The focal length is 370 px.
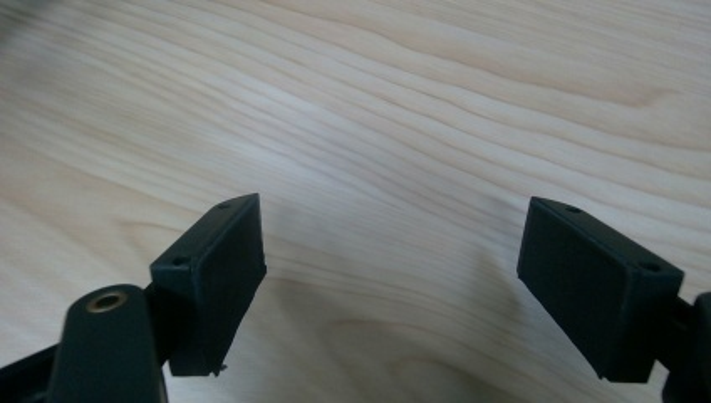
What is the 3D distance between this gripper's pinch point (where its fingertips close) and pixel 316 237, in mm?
23

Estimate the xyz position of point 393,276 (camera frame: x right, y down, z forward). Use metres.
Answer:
(0.012, 0.023, 0.113)

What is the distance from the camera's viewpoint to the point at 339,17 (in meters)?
0.158

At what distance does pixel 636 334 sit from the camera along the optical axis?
0.214ft

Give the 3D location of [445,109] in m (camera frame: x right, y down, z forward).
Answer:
(0.034, -0.034, 0.136)

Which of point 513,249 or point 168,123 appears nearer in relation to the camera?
point 513,249

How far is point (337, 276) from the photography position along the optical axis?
0.113 m

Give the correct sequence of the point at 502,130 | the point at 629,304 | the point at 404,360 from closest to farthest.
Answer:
the point at 629,304, the point at 404,360, the point at 502,130

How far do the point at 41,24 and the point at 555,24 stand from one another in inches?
8.91

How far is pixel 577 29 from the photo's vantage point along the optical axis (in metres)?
0.149

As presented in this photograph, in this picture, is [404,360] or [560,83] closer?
[404,360]

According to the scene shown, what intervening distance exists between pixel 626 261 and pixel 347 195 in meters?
0.079

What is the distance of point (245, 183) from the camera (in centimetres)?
12.7

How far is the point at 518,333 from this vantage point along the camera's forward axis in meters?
0.105

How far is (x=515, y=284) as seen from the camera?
110mm

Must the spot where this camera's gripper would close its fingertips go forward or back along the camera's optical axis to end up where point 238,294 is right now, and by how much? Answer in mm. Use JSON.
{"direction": "back", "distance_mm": 31}

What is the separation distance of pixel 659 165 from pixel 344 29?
128mm

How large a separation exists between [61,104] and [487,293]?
0.174 meters

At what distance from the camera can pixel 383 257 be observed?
0.377ft

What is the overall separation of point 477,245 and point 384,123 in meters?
0.055

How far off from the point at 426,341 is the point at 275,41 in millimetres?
130

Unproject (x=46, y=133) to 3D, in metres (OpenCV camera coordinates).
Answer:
(-0.119, -0.026, 0.139)

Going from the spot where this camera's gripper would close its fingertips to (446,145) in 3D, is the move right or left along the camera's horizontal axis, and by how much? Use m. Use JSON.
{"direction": "right", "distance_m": 0.024}

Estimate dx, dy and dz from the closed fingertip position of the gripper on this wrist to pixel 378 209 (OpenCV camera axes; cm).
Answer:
(-0.1, -0.4, 0.9)

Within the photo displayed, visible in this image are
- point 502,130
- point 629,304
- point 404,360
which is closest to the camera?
point 629,304

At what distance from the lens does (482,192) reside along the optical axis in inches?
4.81

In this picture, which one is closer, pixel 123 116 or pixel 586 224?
pixel 586 224
